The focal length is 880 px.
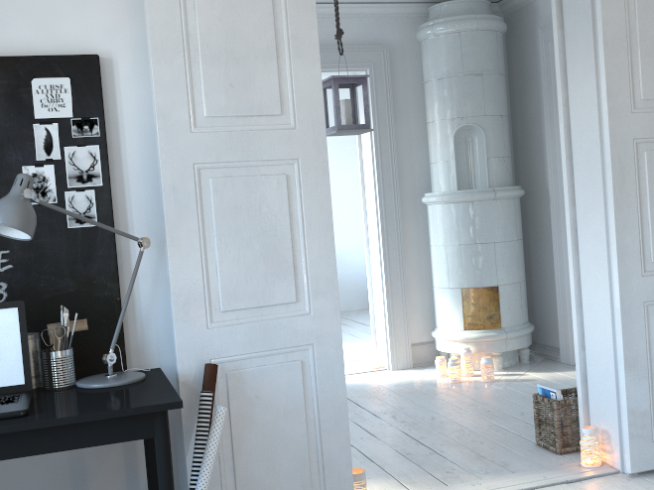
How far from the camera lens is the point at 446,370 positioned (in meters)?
6.37

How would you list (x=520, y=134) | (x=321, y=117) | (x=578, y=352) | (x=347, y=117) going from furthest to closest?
(x=520, y=134) > (x=347, y=117) > (x=578, y=352) > (x=321, y=117)

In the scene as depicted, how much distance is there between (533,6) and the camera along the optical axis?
21.7 ft

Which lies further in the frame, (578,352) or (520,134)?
(520,134)

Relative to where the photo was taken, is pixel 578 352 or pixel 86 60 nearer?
pixel 86 60

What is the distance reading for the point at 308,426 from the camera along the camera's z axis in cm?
341

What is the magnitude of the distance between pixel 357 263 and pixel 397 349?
4190 mm

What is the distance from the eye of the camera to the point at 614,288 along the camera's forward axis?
384cm

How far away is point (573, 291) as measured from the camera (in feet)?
13.7

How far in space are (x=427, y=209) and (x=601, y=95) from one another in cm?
294

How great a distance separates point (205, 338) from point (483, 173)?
371cm

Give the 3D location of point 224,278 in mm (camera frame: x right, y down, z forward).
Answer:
(-377, 123, 3259)

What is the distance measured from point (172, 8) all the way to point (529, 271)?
15.0 ft

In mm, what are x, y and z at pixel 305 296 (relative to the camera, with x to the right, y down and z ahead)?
(-84, 198, 3403)

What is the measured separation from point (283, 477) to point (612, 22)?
2.36 meters

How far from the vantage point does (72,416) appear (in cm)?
251

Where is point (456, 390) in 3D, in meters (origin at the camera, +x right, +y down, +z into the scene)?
(0.87, 0.98, 5.91)

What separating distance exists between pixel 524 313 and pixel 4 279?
432 cm

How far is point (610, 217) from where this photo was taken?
382 centimetres

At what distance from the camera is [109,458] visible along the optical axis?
10.8 ft

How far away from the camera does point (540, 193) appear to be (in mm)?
6764

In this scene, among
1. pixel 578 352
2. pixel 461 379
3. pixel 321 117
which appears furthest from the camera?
pixel 461 379

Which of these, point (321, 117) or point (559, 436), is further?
point (559, 436)
